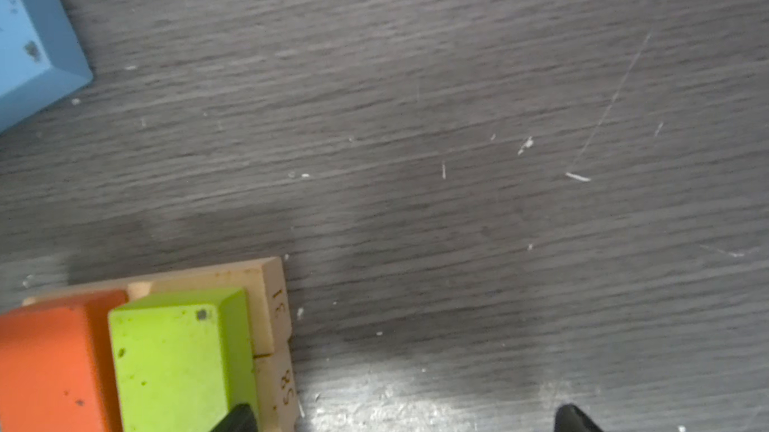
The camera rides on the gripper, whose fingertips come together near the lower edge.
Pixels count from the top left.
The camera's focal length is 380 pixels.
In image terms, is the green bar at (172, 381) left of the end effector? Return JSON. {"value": true}
